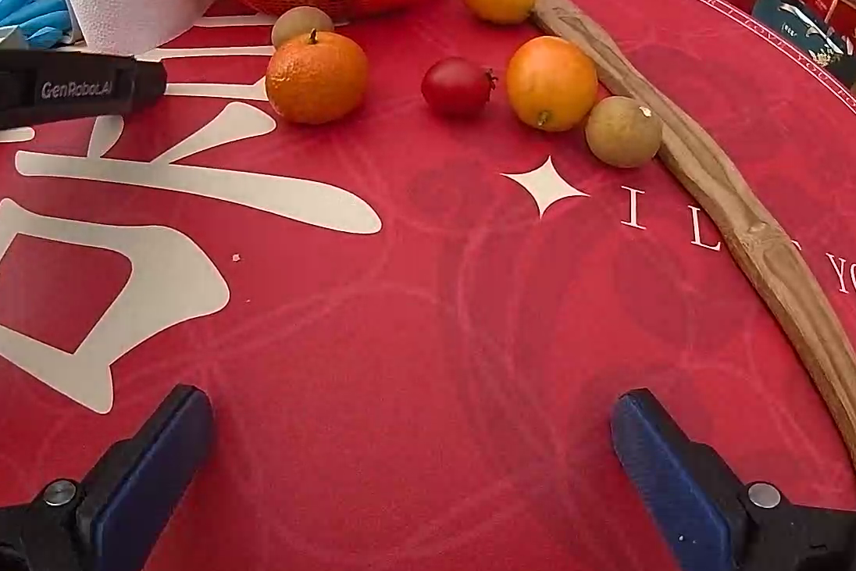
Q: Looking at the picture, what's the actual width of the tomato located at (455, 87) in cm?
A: ~2.4 centimeters
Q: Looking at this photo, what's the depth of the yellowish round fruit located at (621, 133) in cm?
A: ~14.6 centimeters
